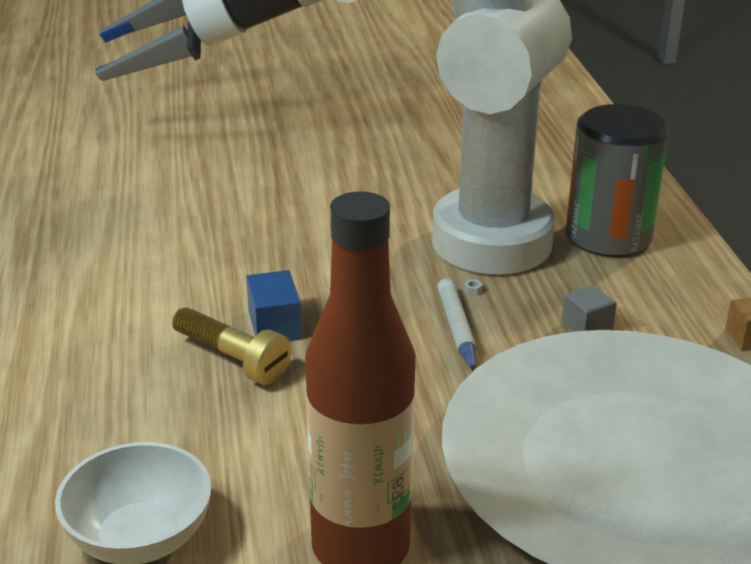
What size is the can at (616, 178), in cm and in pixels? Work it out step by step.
True size ≈ 12.7 cm
Edge pixels: (608, 256), (625, 104)
Apparent size = √((625 - 608)² + (256 - 104)²) = 153 px
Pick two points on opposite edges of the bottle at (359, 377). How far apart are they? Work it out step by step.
True size ≈ 5.8 cm
Edge pixels: (306, 377), (414, 377)
Apparent size = 414 - 306 = 108 px
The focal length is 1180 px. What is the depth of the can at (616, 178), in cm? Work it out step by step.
Depth = focal length · true size / apparent size = 1180 · 12.7 / 153 = 97.9 cm
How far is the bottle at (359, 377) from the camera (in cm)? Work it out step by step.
Depth = focal length · true size / apparent size = 1180 · 5.8 / 108 = 63.4 cm
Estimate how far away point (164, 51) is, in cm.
107.9
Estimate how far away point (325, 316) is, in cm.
62.0
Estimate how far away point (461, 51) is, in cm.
88.3
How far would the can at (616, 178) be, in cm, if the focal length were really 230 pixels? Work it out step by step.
Depth = focal length · true size / apparent size = 230 · 12.7 / 153 = 19.1 cm
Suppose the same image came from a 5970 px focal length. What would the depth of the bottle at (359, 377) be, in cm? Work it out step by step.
Depth = focal length · true size / apparent size = 5970 · 5.8 / 108 = 320.6 cm
